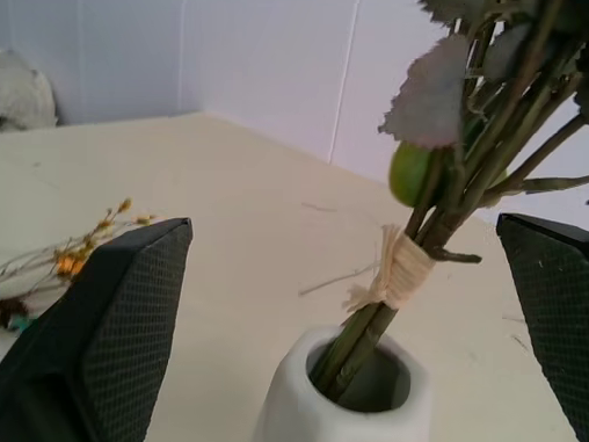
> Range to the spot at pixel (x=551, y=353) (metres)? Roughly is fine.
0.08 m.
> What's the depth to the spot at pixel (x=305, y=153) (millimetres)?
807 mm.
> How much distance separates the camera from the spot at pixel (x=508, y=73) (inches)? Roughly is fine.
4 in.
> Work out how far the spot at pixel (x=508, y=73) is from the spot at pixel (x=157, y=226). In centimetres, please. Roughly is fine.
8 cm.
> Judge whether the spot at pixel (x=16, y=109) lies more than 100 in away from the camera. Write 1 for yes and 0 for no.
0
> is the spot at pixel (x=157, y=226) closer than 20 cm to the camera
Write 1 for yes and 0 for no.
1
